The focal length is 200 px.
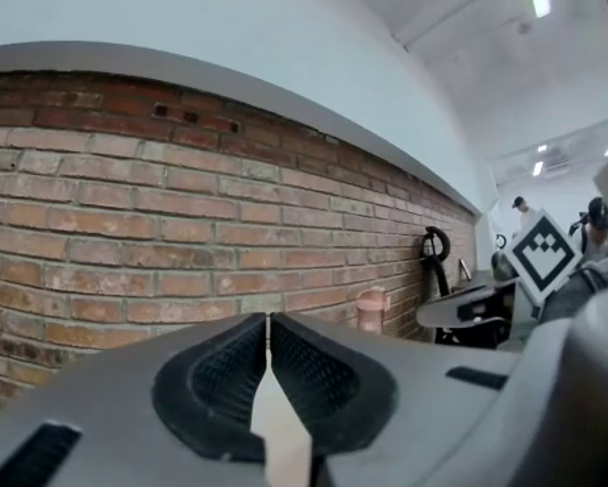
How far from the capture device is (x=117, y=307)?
0.925 ft

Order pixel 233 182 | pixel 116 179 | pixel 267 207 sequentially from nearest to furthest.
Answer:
pixel 116 179
pixel 233 182
pixel 267 207

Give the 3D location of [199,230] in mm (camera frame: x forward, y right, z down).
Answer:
(392, -227, -23)

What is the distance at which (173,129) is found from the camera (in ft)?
1.149

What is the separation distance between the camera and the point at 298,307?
54.2 centimetres

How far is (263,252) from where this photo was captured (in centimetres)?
48.7

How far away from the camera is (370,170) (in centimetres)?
79.8

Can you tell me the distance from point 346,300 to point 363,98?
2.308 feet

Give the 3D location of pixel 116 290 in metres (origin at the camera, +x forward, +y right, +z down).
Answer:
(0.282, -0.356, 0.107)

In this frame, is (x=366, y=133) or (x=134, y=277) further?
(x=366, y=133)

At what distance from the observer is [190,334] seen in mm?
76

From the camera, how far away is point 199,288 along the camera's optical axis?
1.272ft

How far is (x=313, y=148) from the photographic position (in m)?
0.613

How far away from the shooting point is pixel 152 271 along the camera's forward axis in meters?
0.328

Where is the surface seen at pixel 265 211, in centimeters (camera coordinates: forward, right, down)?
(49.5, -9.9, -8.2)

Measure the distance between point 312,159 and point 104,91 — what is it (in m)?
0.626

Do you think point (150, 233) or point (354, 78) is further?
point (354, 78)

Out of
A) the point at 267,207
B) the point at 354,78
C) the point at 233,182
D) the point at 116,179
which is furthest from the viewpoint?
the point at 354,78

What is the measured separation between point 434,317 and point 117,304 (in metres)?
0.517

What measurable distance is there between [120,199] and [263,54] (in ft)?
1.597

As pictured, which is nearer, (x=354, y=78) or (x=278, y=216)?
(x=278, y=216)

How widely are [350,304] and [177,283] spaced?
53.2 cm

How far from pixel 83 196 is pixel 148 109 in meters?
0.255
